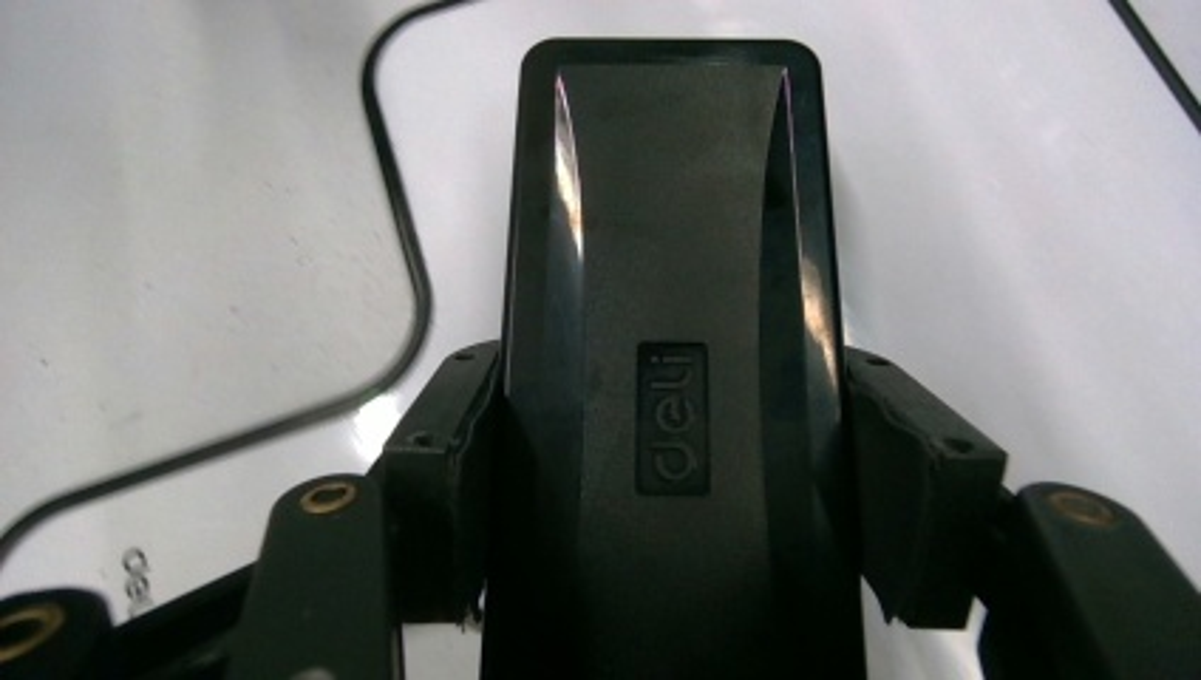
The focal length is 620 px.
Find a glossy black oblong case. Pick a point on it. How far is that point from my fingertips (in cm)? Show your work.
Where the fingertips would meet: pixel (648, 375), depth ≈ 11.2 cm
Glossy black oblong case: pixel (672, 545), depth ≈ 7.2 cm
Ahead = object depth − fingertip depth = 7.2 − 11.2 = -4.0 cm
Right of the fingertips ≈ 0.0 cm
Down from the fingertips ≈ 1.8 cm
Straight-line distance = √(ahead² + right² + down²) = √((-4.0)² + 0.0² + 1.8²) = 4.4 cm
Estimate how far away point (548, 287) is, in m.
0.081
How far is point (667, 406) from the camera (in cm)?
7.6
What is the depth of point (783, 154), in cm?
8.3
